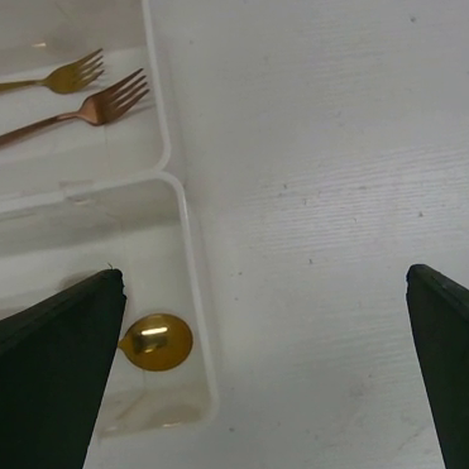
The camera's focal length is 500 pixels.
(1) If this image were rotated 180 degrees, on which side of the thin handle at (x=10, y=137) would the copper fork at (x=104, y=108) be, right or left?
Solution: left
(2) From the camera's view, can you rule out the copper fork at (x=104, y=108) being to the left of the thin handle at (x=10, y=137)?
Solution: yes
